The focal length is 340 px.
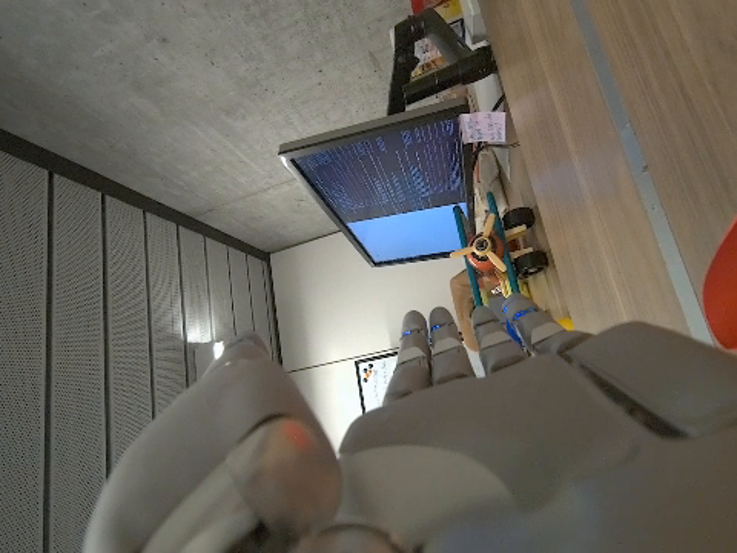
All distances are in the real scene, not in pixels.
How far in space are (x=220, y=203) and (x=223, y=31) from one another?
969mm

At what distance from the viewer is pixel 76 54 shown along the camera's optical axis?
1074 millimetres

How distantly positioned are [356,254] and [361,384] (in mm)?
841

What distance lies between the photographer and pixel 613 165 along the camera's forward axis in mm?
271

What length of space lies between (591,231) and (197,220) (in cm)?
211.2

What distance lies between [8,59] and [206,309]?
3.873 ft

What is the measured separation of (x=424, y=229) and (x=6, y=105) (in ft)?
4.760

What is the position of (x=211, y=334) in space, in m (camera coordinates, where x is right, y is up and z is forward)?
(-0.896, -0.305, 1.939)

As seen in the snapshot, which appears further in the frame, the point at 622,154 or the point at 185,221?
the point at 185,221

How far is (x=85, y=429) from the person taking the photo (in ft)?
4.110

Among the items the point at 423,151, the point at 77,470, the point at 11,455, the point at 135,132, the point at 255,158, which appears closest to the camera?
the point at 423,151

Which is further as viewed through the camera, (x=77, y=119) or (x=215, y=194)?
(x=215, y=194)

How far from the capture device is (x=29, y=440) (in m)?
1.102

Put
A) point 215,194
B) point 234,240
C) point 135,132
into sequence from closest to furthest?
point 135,132 < point 215,194 < point 234,240

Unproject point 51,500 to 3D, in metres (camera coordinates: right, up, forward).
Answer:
(-1.047, -0.680, 1.108)

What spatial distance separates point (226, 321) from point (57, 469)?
1.004 meters

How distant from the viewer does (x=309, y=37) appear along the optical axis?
1140 millimetres

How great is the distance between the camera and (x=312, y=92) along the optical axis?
4.414ft

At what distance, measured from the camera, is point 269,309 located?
2.490 metres

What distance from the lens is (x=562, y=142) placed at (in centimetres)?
36.4

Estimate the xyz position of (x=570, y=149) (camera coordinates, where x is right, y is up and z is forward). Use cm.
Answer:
(20.3, 11.6, 34.6)

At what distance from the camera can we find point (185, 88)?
1235mm

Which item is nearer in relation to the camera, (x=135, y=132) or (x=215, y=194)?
(x=135, y=132)
